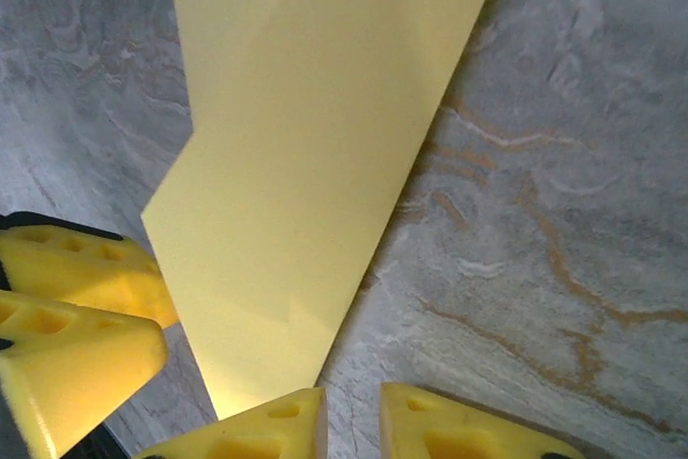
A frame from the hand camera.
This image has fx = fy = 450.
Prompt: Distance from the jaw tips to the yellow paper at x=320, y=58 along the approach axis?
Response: The yellow paper at x=320, y=58: 0.022 metres.

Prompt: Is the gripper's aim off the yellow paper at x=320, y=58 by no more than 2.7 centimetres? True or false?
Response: false

